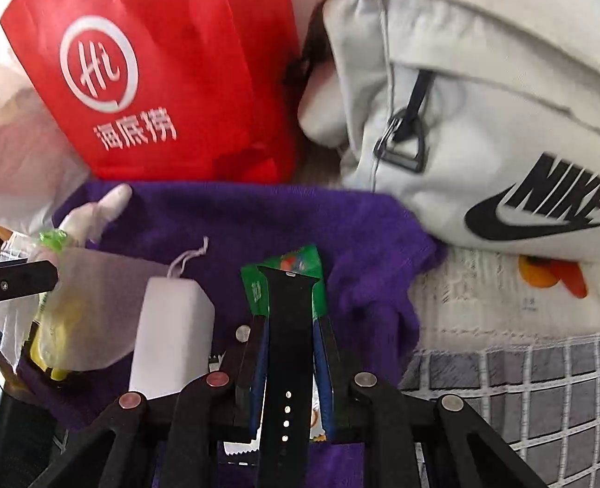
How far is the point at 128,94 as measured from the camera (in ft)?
0.516

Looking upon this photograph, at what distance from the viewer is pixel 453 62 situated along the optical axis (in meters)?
0.109

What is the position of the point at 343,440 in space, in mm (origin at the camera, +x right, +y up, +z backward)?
(12, -53, -64)

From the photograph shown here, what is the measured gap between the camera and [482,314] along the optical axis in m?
0.160

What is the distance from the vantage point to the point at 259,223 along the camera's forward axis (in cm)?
21.2

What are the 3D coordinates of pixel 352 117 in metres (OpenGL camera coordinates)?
(0.034, 0.081, -0.168)

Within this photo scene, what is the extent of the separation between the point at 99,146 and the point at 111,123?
4.4 cm

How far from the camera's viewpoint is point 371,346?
0.136 m

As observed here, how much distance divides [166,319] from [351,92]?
0.166 metres

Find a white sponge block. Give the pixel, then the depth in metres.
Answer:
(172,335), 0.123 metres

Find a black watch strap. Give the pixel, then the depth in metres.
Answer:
(288, 354), 0.108 metres

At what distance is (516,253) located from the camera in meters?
0.172

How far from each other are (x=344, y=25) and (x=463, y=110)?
8.0 cm

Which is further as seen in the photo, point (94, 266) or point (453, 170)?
point (94, 266)

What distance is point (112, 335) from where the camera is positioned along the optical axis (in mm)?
154

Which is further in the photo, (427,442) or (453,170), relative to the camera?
(453,170)

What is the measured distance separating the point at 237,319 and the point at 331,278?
2.62 inches

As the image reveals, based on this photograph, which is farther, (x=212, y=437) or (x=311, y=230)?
(x=311, y=230)

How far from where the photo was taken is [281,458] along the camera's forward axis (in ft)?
0.251
